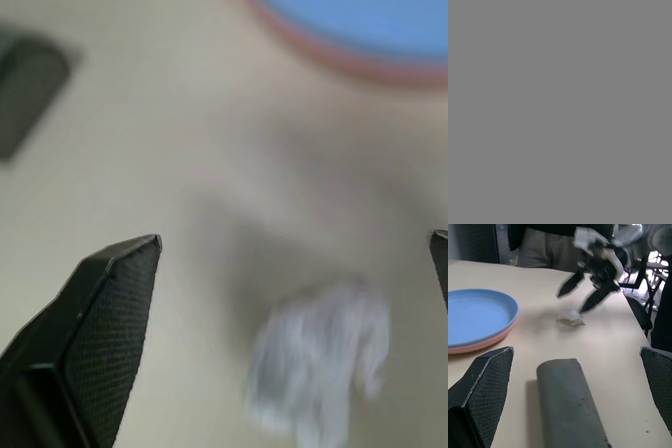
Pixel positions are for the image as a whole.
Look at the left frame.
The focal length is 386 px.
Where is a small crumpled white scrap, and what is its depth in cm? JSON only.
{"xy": [321, 364], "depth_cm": 12.9}
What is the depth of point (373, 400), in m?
0.128
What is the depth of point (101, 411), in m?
0.065
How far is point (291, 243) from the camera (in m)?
0.158
